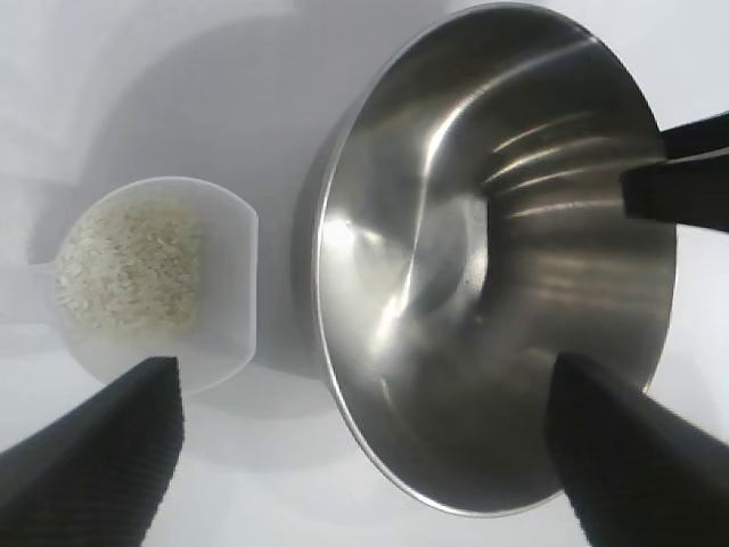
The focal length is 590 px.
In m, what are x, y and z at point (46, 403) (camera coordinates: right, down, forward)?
(-0.137, 0.061, 0.250)

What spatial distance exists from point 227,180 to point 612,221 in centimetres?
20.3

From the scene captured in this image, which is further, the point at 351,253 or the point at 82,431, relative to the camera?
the point at 351,253

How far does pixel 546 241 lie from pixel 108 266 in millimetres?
232

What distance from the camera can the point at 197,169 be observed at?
27.6cm

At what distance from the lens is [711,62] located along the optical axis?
0.477 m

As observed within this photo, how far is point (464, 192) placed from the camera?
35.2 cm

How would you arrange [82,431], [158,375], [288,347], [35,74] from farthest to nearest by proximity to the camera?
[288,347] → [35,74] → [158,375] → [82,431]

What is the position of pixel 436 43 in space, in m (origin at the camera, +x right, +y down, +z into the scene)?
(0.028, -0.093, 0.256)

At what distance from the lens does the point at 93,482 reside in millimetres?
87

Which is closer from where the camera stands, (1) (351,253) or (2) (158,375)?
(2) (158,375)

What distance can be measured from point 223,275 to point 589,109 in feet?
0.664

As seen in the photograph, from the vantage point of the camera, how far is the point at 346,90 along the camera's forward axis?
31.4cm

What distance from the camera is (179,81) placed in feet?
0.884

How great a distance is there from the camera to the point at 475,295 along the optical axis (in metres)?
0.358

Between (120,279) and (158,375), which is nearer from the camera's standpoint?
(158,375)

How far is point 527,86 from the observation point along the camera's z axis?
0.983 feet

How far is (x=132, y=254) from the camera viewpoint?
0.248 meters

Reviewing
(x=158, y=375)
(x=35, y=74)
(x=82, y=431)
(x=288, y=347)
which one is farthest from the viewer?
(x=288, y=347)

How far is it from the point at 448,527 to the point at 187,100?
0.288m

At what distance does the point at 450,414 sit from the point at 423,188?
0.127 m

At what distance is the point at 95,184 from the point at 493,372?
0.231 meters

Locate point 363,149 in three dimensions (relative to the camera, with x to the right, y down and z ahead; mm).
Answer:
(-4, -59, 317)
